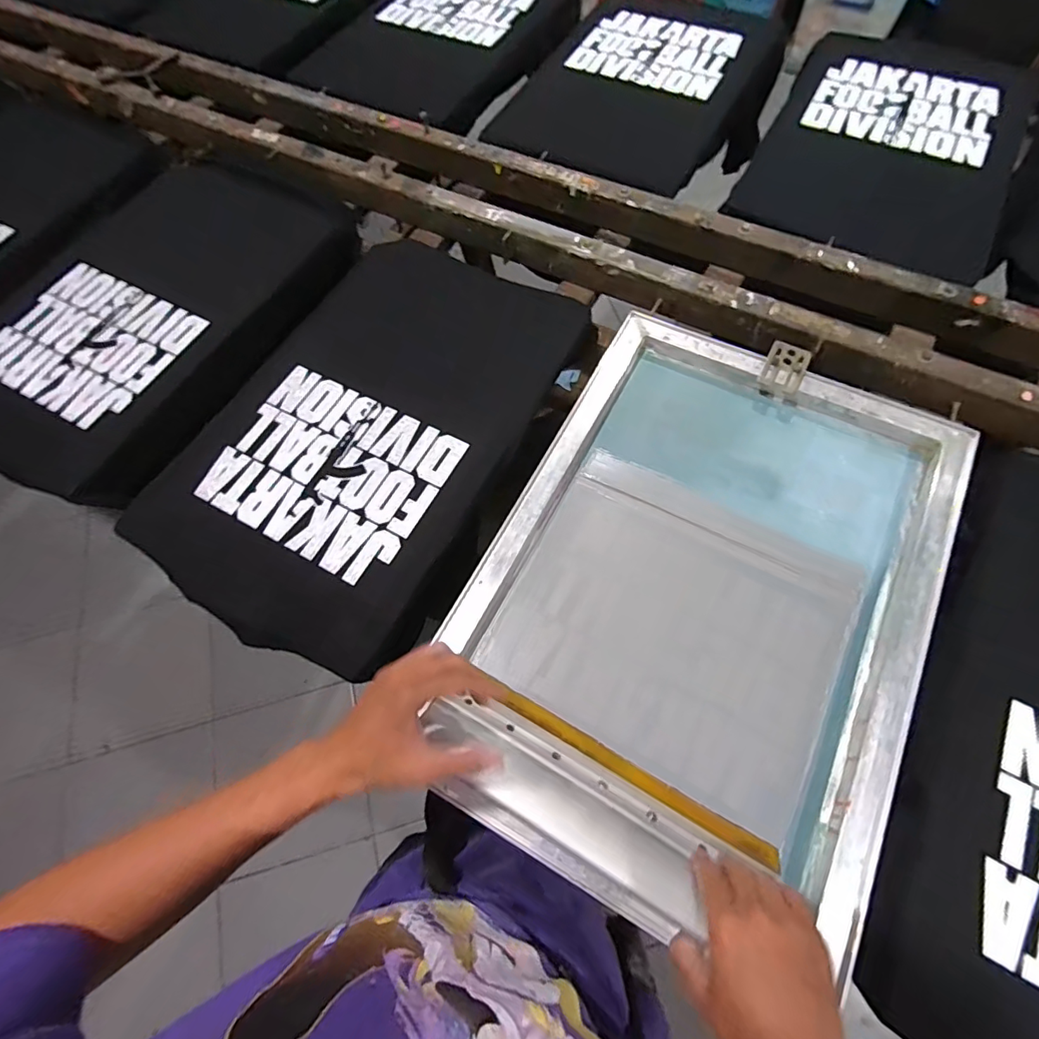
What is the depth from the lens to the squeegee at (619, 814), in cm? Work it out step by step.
Edge pixels: (422, 714), (777, 873)
Actual size across the view ≈ 36.1 cm
Size in the image = √((777 - 422)² + (873 - 714)²) = 389 px
Focal length ≈ 510 px
Distance = focal length · actual size / size in the image = 510 · 36.1 / 389 = 47.3 cm
